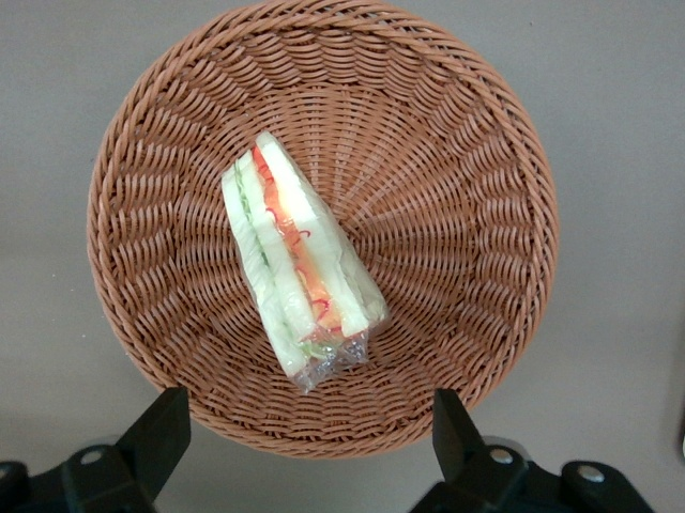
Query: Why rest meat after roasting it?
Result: Resting helps the meat keep more of its juices when it is cut.
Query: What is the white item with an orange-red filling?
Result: A wrapped sandwich
Query: The point at <600, 103> vs the point at <262, 314>, which is nearer the lens?
Result: the point at <262, 314>
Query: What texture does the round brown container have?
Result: A woven wicker texture
Query: Along the viewing direction, how far away is the sandwich at <301, 268>?
Result: approx. 20.8 cm
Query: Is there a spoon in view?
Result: No, there is no spoon in view.
